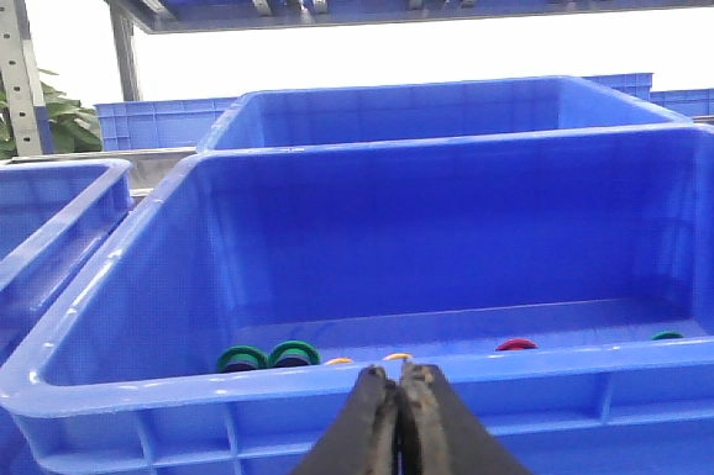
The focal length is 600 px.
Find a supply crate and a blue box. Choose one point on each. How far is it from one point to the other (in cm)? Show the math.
Supply crate: at (586, 243), depth ≈ 53.6 cm
Blue box: at (316, 116), depth ≈ 79.4 cm
Difference across the image ≈ 32.4 cm
Depth difference = 79.4 − 53.6 = 25.8 cm
Distance = √(difference across the image² + depth difference²) = √(32.4² + 25.8²) = 41.4 cm
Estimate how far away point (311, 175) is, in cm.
48.8
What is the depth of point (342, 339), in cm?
51.9
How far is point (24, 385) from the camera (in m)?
0.208
